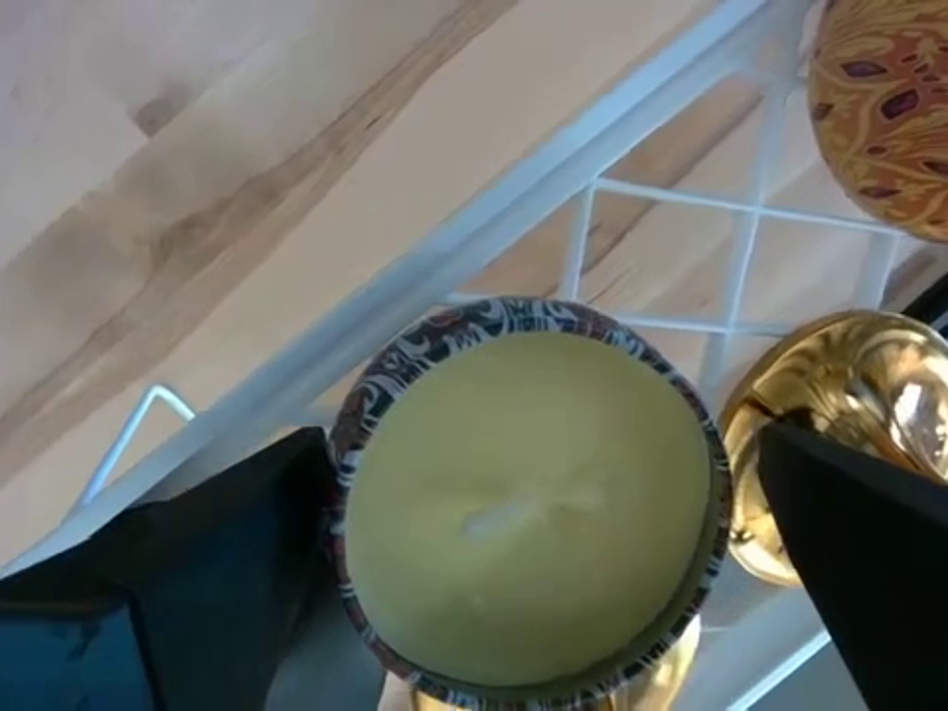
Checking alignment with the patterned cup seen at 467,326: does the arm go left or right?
left
